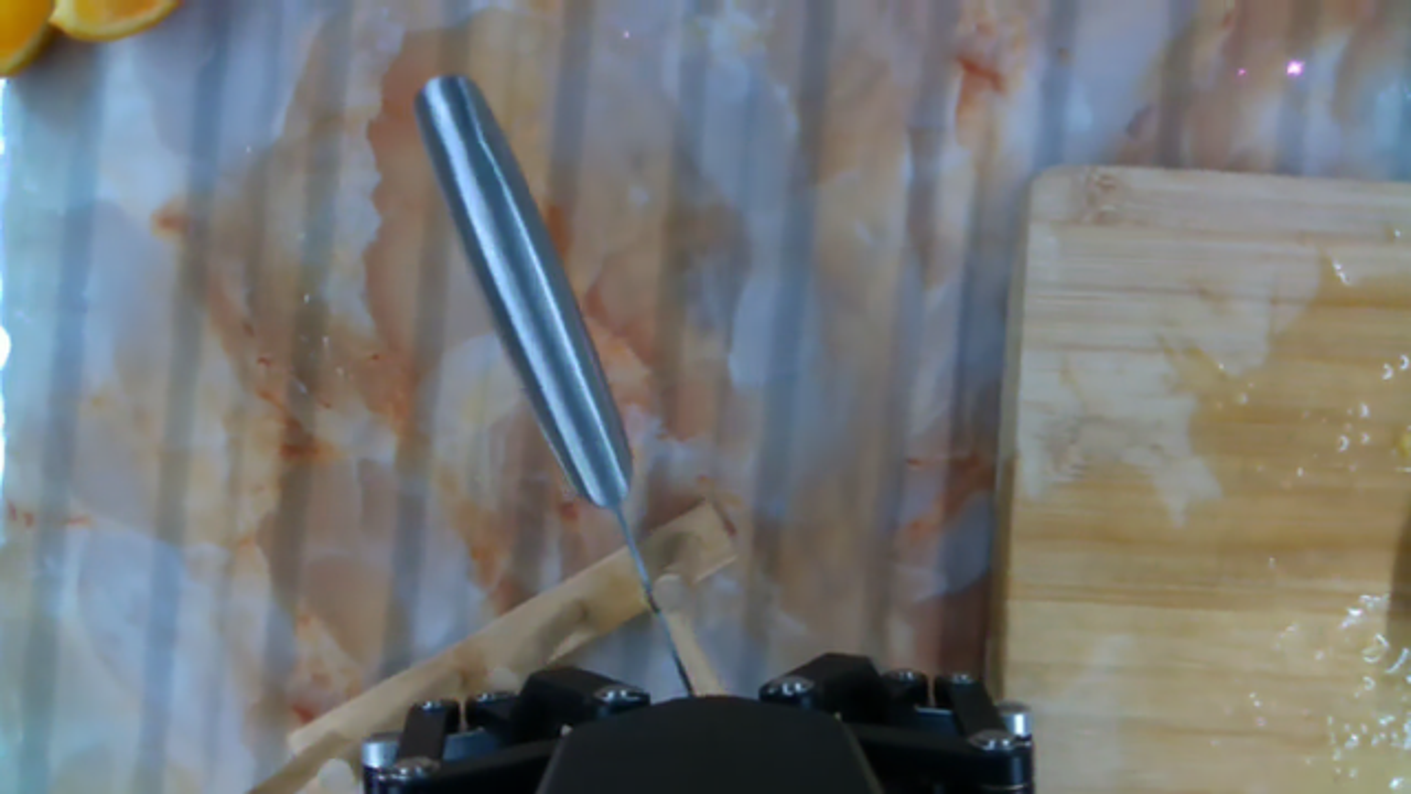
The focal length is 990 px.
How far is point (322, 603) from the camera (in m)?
0.339
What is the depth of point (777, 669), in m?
0.340
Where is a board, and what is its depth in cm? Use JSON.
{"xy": [1202, 486], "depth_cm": 32.0}
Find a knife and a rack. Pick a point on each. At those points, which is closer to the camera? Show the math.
Knife: pixel (530, 331), depth ≈ 23.6 cm
Rack: pixel (508, 640), depth ≈ 33.5 cm
Comparison: 23.6 < 33.5
Answer: knife
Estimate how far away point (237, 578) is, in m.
0.339
